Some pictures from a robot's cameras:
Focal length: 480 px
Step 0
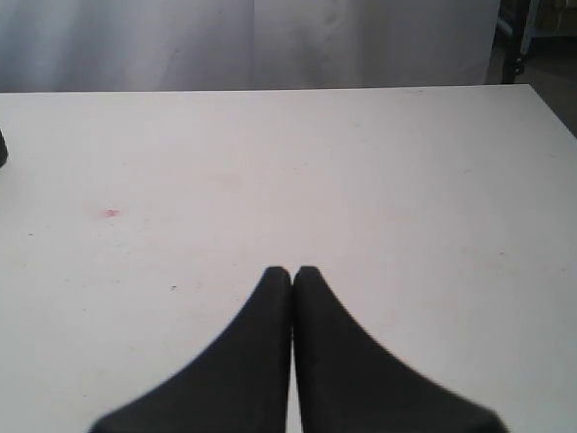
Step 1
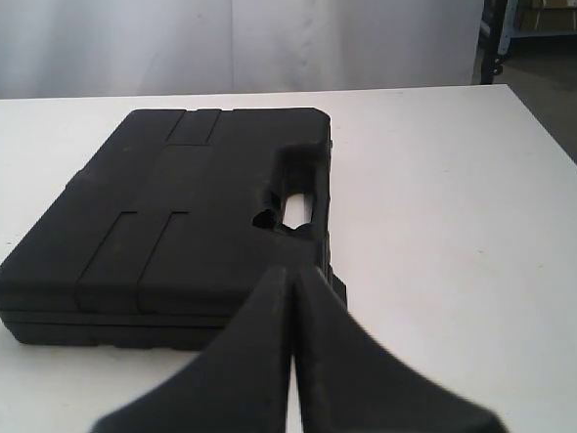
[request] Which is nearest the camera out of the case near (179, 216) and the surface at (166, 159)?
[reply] case near (179, 216)
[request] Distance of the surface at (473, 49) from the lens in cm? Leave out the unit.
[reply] 81.6
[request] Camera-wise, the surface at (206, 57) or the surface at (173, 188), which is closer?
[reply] surface at (173, 188)
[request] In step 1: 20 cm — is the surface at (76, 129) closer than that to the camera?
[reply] no
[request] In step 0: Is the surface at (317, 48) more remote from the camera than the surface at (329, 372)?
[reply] yes
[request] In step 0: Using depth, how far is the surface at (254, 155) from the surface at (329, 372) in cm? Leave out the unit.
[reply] 47.4
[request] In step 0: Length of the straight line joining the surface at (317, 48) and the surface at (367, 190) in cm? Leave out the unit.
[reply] 39.1
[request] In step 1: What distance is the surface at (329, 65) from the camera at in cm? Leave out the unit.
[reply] 79.3
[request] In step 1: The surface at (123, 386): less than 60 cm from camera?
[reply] yes
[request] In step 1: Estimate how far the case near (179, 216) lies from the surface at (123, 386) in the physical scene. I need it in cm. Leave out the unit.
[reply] 11.6
